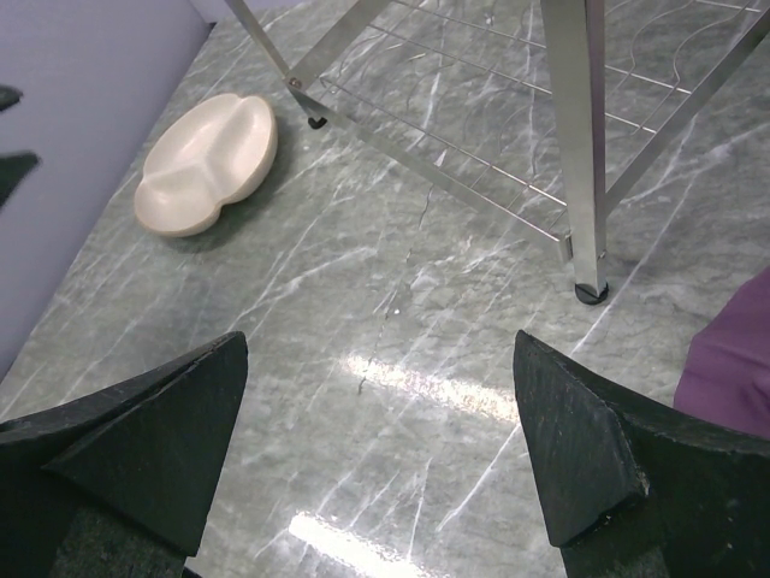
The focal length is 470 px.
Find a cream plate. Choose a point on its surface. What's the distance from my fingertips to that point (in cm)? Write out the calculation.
Where the fingertips would meet: at (377, 345), depth ≈ 14.9 cm
Cream plate: at (212, 159), depth ≈ 57.4 cm
Ahead = object depth - fingertip depth = 57.4 - 14.9 = 42.5 cm
Right of the fingertips ≈ -21.7 cm
Down from the fingertips ≈ -17.4 cm
Straight-line distance = √(ahead² + right² + down²) = √(42.5² + (-21.7)² + (-17.4)²) = 50.8 cm
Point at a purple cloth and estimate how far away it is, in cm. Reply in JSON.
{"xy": [723, 390], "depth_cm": 28.7}
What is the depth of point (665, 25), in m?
0.433
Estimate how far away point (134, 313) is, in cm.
55.5
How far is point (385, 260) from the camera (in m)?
0.444
